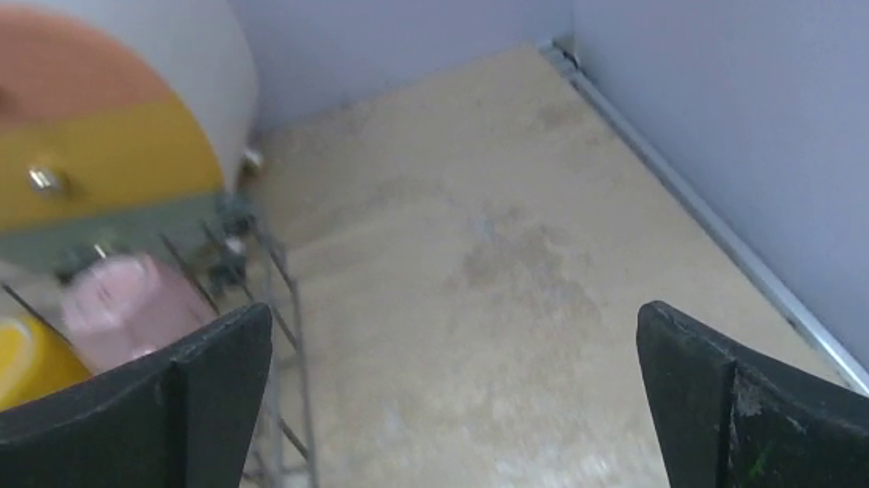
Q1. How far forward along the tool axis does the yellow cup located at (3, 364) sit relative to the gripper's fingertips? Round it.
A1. 10 centimeters

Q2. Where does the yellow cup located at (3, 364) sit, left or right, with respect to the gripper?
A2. Left

